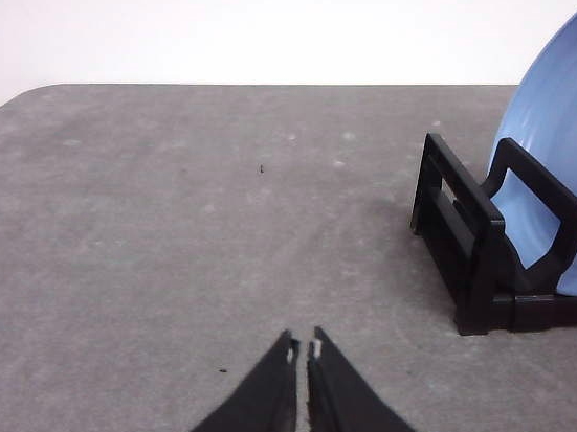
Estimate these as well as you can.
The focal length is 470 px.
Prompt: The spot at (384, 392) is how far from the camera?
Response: I'd say 26.0 cm.

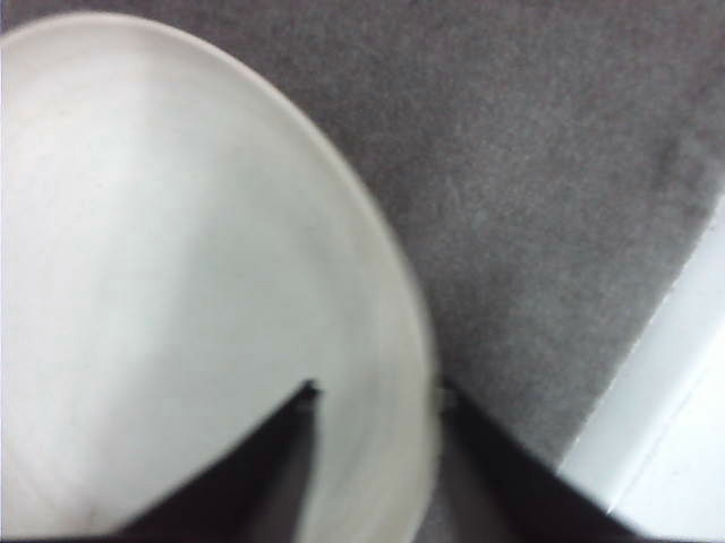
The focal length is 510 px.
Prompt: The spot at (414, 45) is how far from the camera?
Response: I'd say 14.6 cm.

